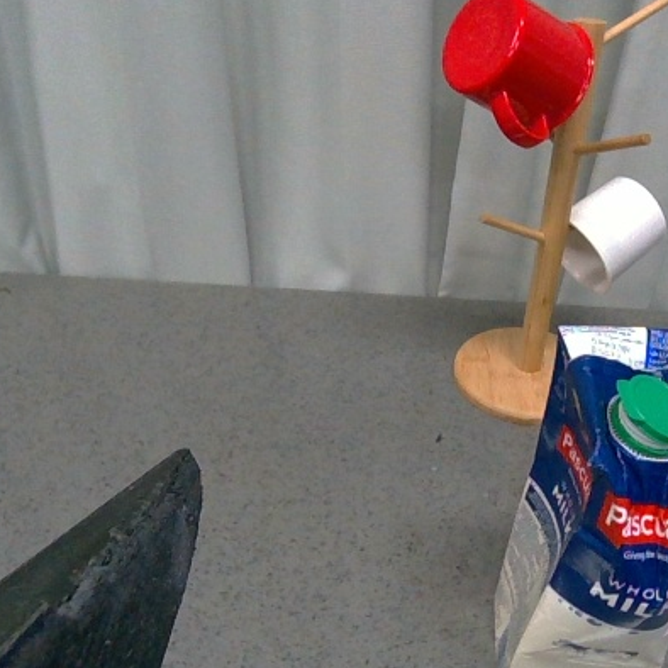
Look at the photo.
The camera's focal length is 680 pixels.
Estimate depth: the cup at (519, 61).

38.7cm.

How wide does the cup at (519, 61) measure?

9.0cm.

